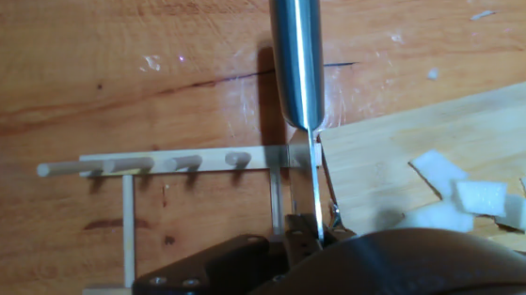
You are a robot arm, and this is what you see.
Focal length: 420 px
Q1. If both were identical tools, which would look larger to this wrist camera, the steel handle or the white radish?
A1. The steel handle.

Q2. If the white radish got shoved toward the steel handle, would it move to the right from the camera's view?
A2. No.

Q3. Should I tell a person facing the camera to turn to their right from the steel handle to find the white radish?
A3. No.

